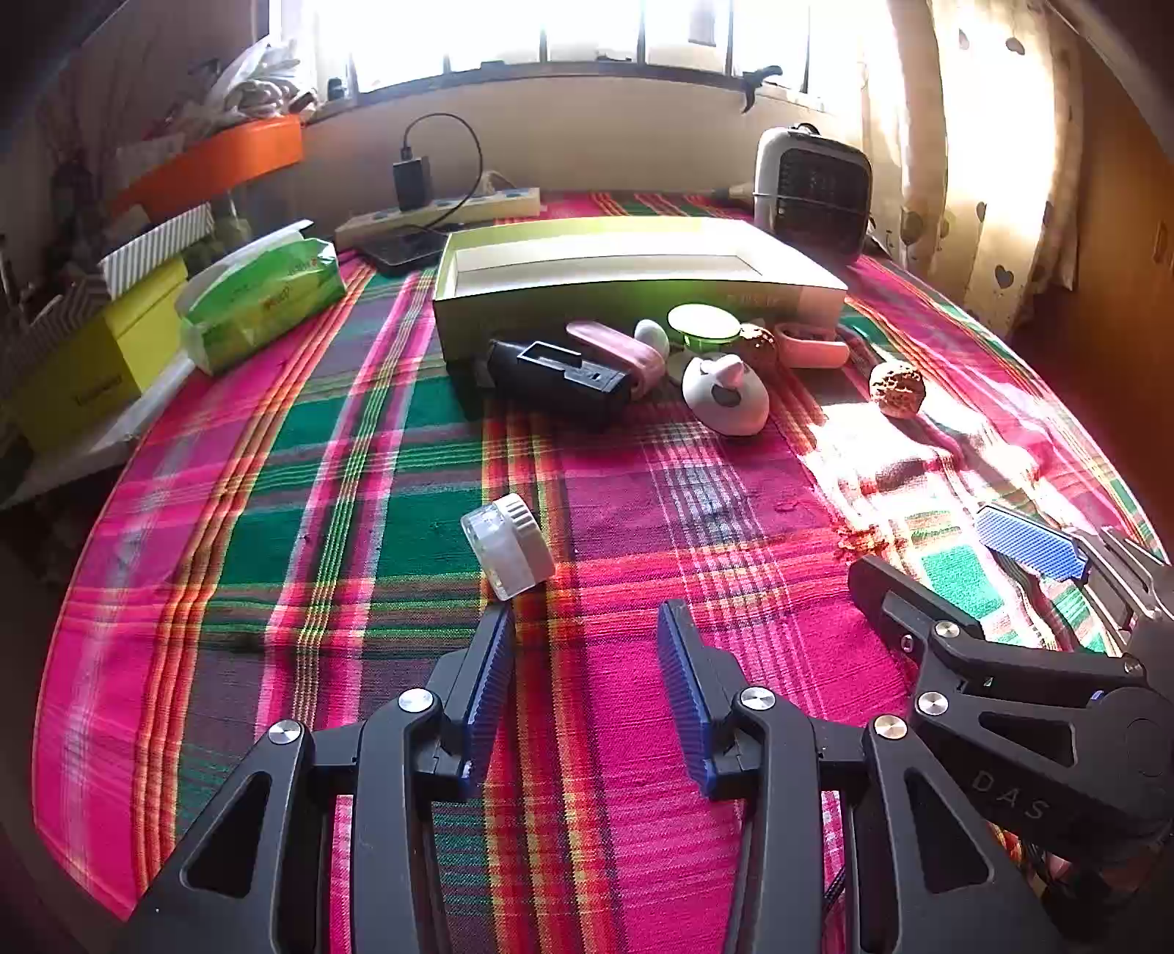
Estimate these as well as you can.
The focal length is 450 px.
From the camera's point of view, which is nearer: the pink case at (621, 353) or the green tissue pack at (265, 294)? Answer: the pink case
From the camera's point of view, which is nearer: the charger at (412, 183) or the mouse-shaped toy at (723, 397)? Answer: the mouse-shaped toy
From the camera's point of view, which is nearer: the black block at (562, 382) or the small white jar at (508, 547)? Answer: the small white jar
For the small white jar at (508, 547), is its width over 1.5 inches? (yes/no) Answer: no
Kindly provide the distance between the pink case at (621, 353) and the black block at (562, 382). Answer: ~3.0 centimetres
